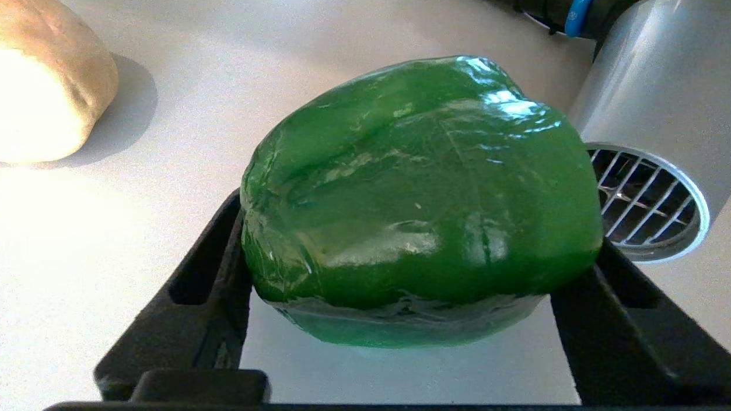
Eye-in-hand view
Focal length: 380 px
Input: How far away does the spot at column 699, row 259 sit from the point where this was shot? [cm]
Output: The depth is 15.7 centimetres.
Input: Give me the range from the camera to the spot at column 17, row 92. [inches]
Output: That's 4.5 inches.
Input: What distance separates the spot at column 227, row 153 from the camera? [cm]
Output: The camera is 16.5 centimetres from the spot at column 227, row 153.
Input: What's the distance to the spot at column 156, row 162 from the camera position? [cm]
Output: Approximately 15.5 centimetres.
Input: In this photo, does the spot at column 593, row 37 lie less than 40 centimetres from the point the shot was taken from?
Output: yes
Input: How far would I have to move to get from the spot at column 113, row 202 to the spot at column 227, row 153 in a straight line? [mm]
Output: Straight line: 47 millimetres.
